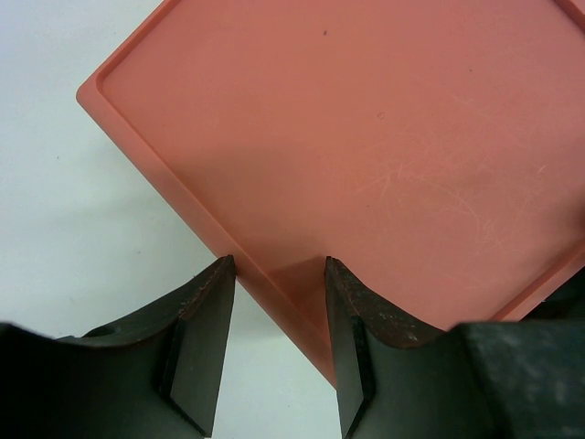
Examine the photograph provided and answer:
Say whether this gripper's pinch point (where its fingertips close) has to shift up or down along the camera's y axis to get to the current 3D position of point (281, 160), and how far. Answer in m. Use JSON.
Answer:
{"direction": "up", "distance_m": 0.043}

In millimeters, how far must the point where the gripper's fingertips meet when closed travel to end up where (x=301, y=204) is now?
27

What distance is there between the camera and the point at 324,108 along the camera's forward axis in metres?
0.145

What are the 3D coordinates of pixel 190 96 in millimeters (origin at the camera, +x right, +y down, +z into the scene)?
(-44, -52, 149)

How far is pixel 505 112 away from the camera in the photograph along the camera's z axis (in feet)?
0.465

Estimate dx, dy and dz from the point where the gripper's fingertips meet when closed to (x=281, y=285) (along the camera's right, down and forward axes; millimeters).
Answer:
(1, 9, 3)

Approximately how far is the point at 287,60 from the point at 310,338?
0.114m

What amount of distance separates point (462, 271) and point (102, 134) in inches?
11.58

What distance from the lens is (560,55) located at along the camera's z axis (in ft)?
0.463

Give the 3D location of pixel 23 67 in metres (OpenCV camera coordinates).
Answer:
(-0.232, -0.130, 0.303)

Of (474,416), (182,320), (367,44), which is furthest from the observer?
(367,44)

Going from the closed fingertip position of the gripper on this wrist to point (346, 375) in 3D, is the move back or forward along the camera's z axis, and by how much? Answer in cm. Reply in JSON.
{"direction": "back", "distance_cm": 5.6}

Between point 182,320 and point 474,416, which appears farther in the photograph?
point 182,320

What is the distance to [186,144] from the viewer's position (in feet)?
0.498

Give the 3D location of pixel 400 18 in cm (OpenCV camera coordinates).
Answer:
(4.2, -8.1, 14.2)

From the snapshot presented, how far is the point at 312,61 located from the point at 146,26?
7.9cm

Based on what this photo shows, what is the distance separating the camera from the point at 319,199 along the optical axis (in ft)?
0.495

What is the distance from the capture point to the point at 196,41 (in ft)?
0.485

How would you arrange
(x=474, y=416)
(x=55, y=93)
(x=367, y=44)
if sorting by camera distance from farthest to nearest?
(x=55, y=93) > (x=367, y=44) > (x=474, y=416)

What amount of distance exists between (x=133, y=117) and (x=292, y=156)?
0.239 feet

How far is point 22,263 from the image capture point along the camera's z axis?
31.2 centimetres

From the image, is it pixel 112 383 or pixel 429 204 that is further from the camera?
pixel 429 204

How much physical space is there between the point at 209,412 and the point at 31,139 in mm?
310

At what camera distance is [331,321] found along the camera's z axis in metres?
0.127

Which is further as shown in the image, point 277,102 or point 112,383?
point 277,102

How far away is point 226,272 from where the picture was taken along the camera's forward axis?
0.132 m

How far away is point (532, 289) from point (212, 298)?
0.123m
